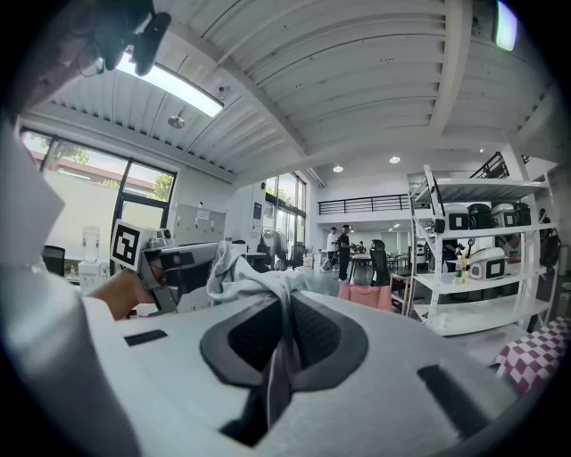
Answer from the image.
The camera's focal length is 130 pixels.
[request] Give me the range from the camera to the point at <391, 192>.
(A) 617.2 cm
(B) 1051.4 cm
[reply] (A)
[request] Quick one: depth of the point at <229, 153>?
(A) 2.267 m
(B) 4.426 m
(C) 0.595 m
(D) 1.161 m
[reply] (A)
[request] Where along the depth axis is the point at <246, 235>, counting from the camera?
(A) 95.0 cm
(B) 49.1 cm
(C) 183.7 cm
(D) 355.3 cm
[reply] (D)
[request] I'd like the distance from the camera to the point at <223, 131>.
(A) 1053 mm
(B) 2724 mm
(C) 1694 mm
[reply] (C)
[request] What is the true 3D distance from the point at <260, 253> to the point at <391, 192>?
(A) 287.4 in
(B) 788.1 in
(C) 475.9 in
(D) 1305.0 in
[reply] (A)
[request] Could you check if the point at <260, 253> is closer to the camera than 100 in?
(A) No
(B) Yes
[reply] (A)
